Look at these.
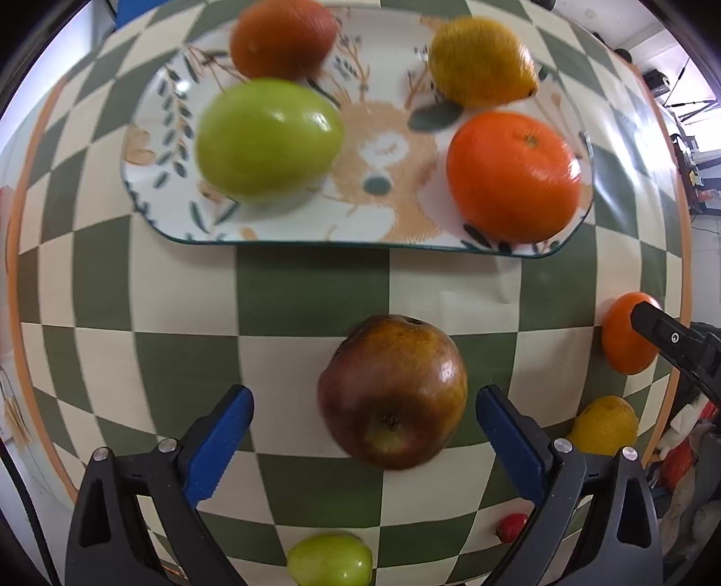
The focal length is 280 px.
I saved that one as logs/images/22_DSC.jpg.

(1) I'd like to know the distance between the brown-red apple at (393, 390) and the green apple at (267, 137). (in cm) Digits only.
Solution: 9.4
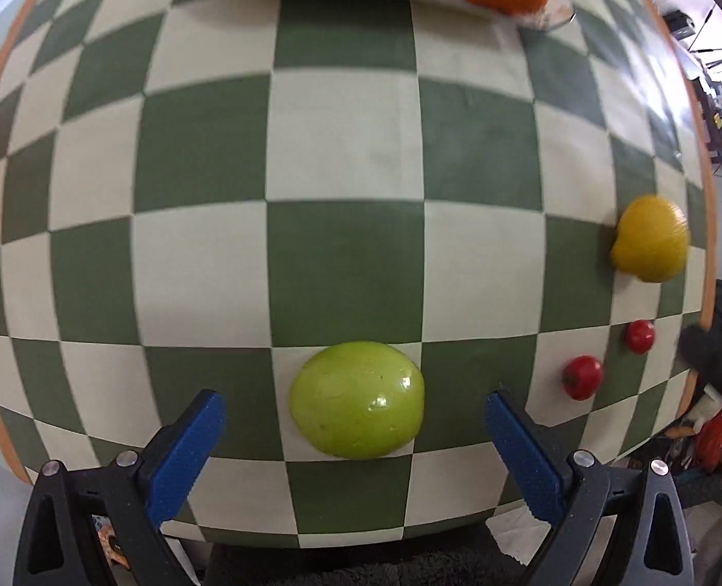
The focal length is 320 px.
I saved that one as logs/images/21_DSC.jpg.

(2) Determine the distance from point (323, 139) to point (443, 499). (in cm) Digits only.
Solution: 22.4
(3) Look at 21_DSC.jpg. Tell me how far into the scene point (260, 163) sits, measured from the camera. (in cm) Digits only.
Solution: 13.2
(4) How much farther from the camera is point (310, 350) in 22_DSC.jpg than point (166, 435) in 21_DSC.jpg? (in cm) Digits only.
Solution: 6.6
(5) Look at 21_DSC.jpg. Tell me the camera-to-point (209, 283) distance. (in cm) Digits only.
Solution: 13.7
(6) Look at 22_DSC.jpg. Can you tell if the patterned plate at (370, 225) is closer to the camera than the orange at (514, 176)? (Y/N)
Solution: N
